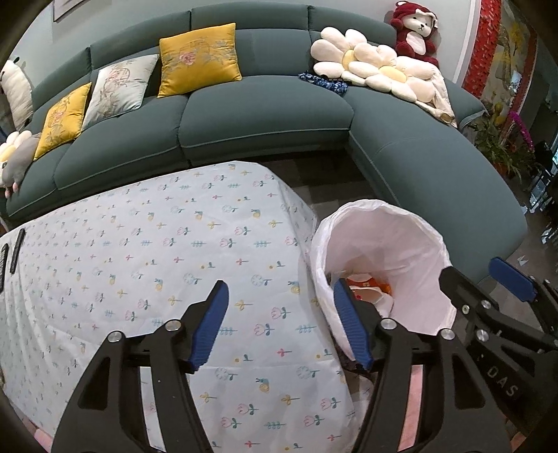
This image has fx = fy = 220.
**How much further from the camera does pixel (177, 149) appear to be than pixel (133, 330)? [centimetres]**
47.9 cm

**From the camera, how far is pixel (290, 367)? [centimetres]**
21.3 cm

**How far back from the lens is pixel (222, 208)? [centimetres]**
35.2 cm

